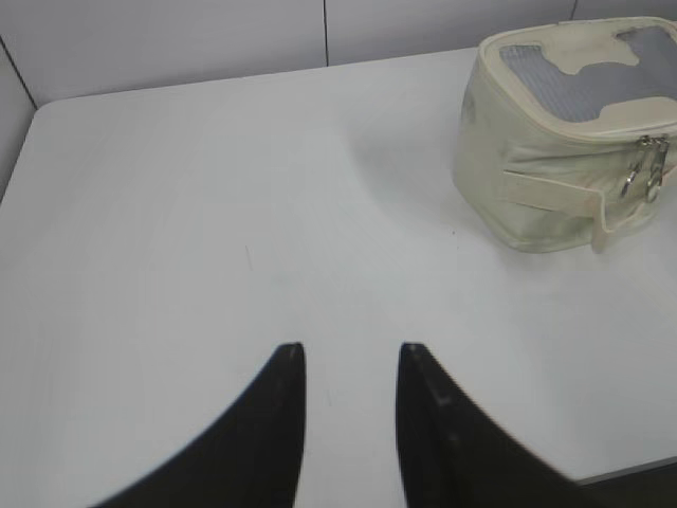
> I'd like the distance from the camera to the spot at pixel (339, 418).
Roughly 37.5 cm.
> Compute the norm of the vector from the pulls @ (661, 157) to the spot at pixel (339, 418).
Roughly 31.2 cm.
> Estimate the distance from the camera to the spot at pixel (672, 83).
Roughly 41.4 cm.
